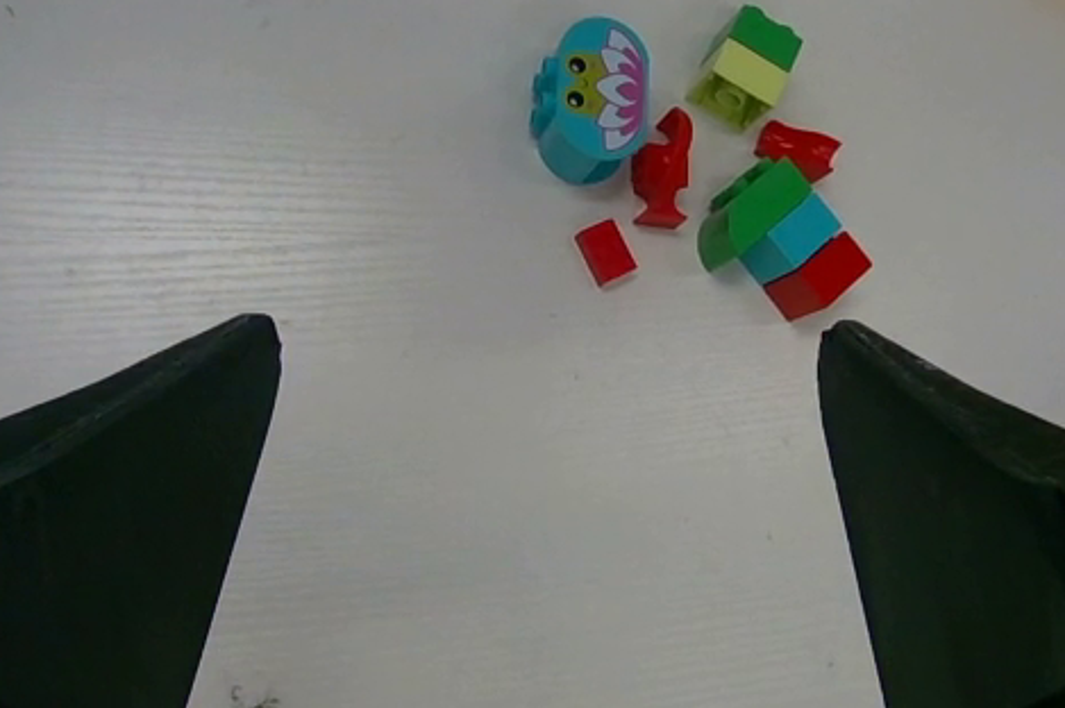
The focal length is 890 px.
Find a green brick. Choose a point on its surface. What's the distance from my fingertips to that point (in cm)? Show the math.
Where the fingertips would meet: pixel (542, 337), depth ≈ 14.9 cm
Green brick: pixel (768, 189), depth ≈ 36.4 cm
Forward = object depth − fingertip depth = 36.4 − 14.9 = 21.5 cm
Right of the fingertips ≈ 8.5 cm
Down from the fingertips ≈ -3.6 cm
Straight-line distance = √(forward² + right² + down²) = √(21.5² + 8.5² + (-3.6)²) = 23.4 cm
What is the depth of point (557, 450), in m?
0.342
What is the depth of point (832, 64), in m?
0.428
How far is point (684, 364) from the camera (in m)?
0.366
